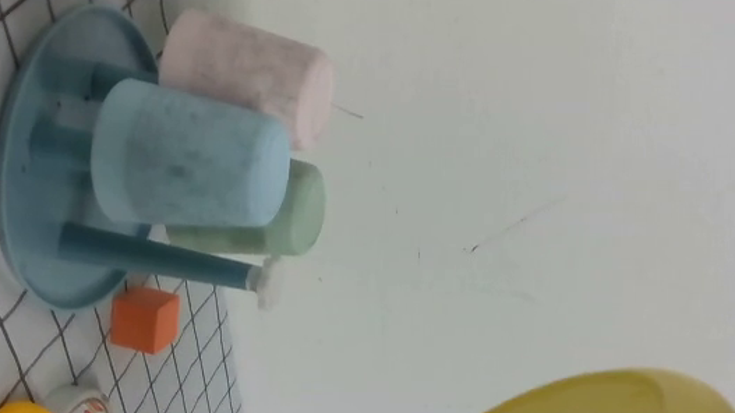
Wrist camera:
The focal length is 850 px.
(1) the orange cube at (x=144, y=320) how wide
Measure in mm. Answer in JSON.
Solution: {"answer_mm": 47}
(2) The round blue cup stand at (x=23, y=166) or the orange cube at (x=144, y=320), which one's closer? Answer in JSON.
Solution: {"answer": "round blue cup stand"}
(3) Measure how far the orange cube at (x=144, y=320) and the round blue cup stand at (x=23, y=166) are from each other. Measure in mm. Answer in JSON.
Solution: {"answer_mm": 153}
